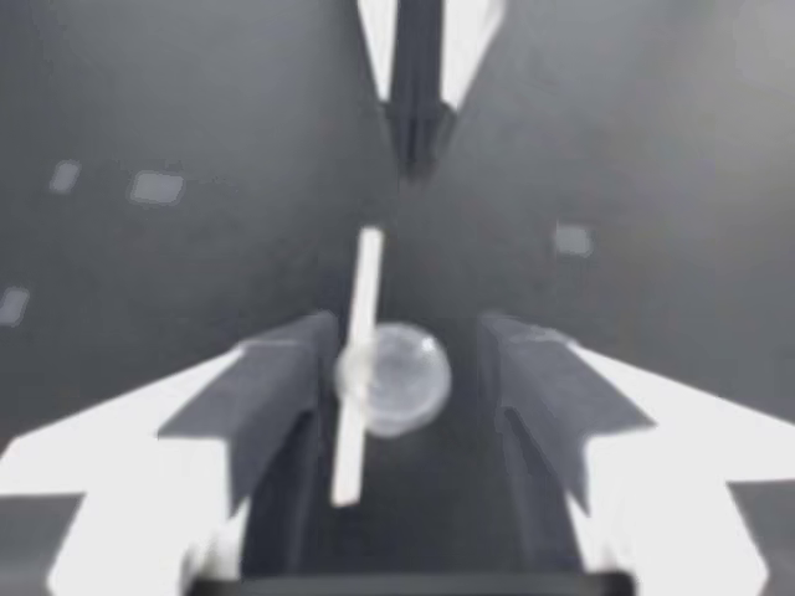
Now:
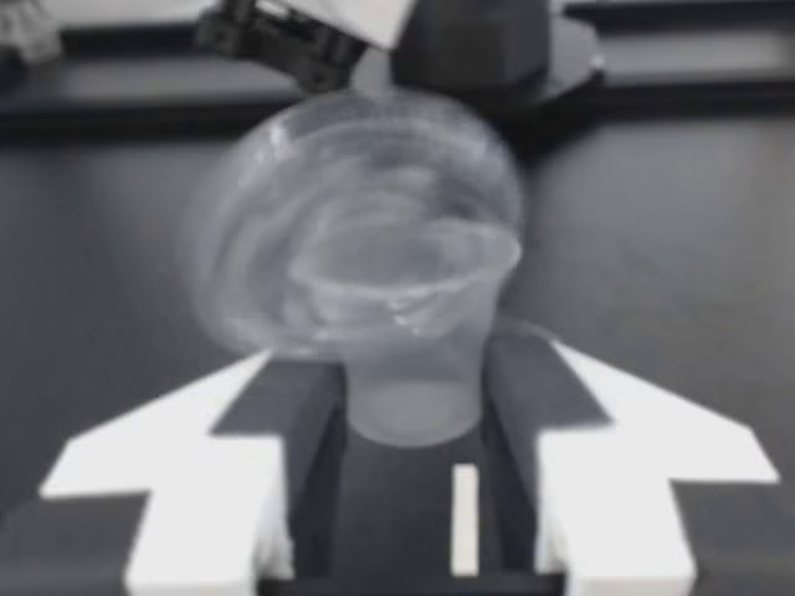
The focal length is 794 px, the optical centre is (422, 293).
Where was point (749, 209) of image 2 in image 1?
[644, 42]
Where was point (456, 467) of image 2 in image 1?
[363, 229]
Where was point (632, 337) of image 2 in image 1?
[524, 141]
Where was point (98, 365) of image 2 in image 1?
[36, 91]
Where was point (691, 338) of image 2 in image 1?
[571, 150]
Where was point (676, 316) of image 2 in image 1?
[563, 129]
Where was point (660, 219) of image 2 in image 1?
[567, 37]
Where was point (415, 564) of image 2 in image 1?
[322, 300]
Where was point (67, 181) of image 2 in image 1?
out of view
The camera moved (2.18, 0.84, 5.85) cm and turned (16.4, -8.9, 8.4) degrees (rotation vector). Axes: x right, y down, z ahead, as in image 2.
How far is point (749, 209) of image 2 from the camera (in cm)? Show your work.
Same point in image 1: (644, 42)
Lens distortion: small
With the camera's turn undone = (644, 42) rotated by (-16.4, 8.9, -8.4) degrees = (745, 232)
Disparity in y = 232 − 209 = 23 px
Pixels from centre = 232 − 293 = -61 px
Depth = (focal length × move down − pixels from centre × move ahead) ÷ disparity = (794 × 0.84 − (-61) × 5.85) ÷ 23 = (666.96 − (-356.85)) ÷ 23 = 1023.81 ÷ 23 = 44.5 cm
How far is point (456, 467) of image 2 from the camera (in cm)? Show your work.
Same point in image 1: (363, 229)
Lens distortion: small
With the camera's turn undone = (363, 229) rotated by (-16.4, 8.9, -8.4) degrees = (495, 459)
Disparity in x = 495 − 456 = 39 px
Pixels from centre = 495 − 422 = 73 px
Depth = (focal length × move right − pixels from centre × move ahead) ÷ disparity = (794 × 2.18 − 73 × 5.85) ÷ 39 = (1730.92 − 427.05) ÷ 39 = 1303.87 ÷ 39 = 33.4 cm
